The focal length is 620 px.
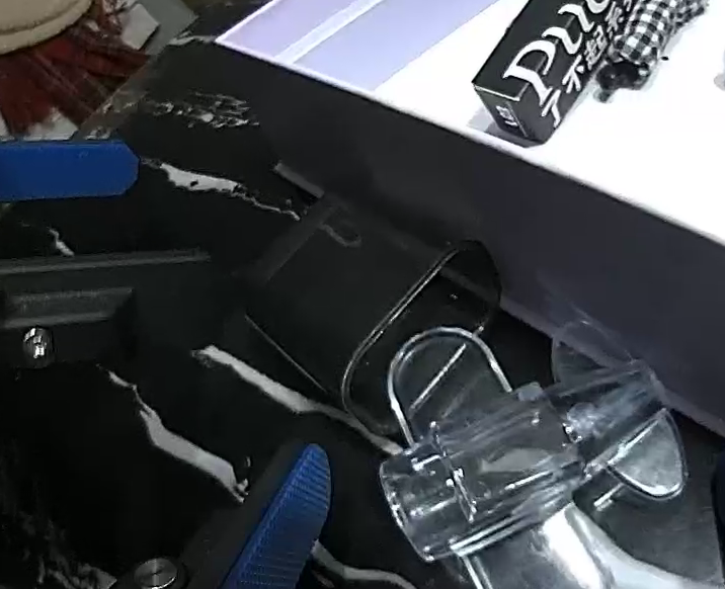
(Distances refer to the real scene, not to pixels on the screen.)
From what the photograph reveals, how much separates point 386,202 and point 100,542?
0.129m

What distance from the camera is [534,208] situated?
11.0 cm

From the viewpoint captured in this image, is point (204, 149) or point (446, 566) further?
point (204, 149)

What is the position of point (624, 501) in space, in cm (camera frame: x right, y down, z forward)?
(5.2, 4.4, 11.6)

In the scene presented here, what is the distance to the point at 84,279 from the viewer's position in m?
0.098

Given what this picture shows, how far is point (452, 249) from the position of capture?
0.420ft

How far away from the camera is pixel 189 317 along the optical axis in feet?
0.365

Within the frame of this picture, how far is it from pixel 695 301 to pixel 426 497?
0.061 metres

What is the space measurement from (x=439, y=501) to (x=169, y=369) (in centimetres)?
10.9

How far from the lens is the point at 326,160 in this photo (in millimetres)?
183

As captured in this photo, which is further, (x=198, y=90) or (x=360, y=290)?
(x=198, y=90)

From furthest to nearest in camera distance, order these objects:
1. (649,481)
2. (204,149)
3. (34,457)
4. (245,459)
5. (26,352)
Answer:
(204,149)
(34,457)
(245,459)
(649,481)
(26,352)

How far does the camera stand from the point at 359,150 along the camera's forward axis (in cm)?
15.5

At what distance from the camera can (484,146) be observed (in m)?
0.108

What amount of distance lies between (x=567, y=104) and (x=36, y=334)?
158 millimetres

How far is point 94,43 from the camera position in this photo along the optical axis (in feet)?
2.654

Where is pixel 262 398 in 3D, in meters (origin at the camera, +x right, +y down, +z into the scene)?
(-0.028, 0.028, 0.170)

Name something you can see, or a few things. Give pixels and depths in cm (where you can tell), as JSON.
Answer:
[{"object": "clear plastic hair clip", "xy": [528, 477]}, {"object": "long black carton", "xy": [588, 11], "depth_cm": 16.5}, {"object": "checked hair tie", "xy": [659, 6]}, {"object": "smoky dark case", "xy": [376, 305], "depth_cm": 12.8}]
